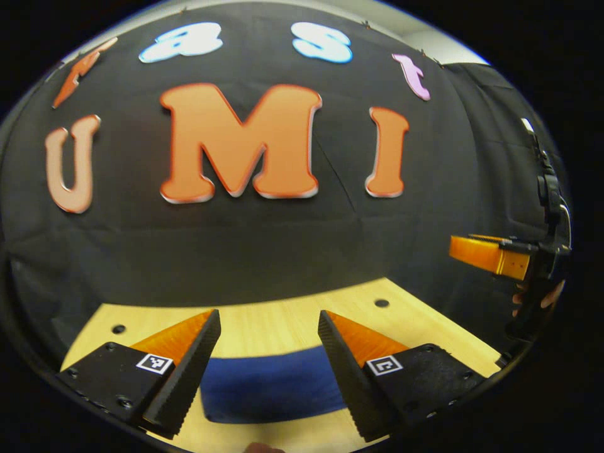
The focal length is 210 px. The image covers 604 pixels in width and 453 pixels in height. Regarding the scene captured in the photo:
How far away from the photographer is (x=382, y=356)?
8.0 cm

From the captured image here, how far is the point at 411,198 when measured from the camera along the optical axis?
631mm

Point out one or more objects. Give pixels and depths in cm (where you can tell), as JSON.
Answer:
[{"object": "black cloth wall", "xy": [246, 251], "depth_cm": 54.8}, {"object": "jeans", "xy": [269, 383]}, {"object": "wooden table", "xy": [272, 323], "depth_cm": 57.3}]

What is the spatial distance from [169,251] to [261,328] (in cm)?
38.2

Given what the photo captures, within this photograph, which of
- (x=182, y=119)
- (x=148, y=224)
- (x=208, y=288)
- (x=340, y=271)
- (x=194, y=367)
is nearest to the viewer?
(x=194, y=367)

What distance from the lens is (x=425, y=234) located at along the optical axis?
0.679 meters

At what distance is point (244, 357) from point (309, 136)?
25.57 inches

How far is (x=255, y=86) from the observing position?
36.3 centimetres

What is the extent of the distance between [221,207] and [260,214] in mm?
103

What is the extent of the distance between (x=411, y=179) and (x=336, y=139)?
0.317 metres

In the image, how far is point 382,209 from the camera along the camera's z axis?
64.4cm

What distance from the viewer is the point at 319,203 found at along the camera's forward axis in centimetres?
55.7

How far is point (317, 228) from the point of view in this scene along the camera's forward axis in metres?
0.596

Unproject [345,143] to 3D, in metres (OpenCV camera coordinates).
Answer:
(0.127, -0.255, 0.503)

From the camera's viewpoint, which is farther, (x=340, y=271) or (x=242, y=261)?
(x=340, y=271)

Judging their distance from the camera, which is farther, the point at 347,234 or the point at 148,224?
the point at 347,234

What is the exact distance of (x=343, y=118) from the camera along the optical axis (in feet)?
1.536

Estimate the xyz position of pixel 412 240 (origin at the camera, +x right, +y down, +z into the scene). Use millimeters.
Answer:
(428, 58, 692)
